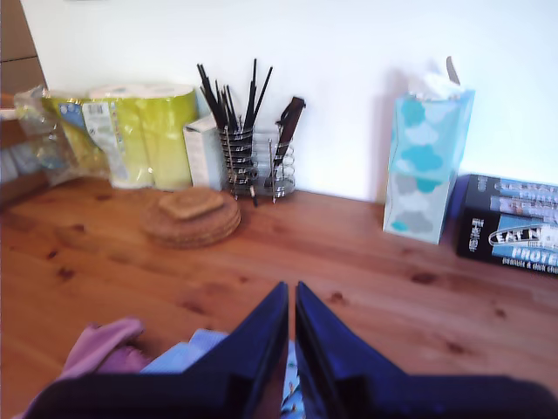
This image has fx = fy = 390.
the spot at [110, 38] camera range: 0.906 m.
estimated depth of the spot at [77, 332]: 0.529 m.
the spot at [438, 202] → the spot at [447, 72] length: 0.212 m.
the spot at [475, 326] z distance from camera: 0.515 m.
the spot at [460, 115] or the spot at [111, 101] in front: The spot at [460, 115].
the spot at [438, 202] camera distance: 0.642 m.
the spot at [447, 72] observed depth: 0.643 m.
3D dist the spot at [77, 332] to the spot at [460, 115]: 0.606 m.
